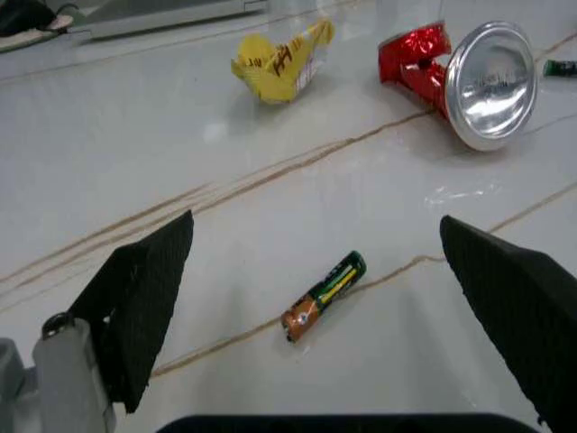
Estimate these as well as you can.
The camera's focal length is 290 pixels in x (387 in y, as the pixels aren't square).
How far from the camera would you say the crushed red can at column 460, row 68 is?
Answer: 16.9 centimetres
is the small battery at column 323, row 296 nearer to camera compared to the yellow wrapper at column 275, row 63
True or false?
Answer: true
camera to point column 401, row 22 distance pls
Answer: 35.9 centimetres
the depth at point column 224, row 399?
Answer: 10.7 centimetres
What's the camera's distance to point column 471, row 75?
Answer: 16.8 centimetres
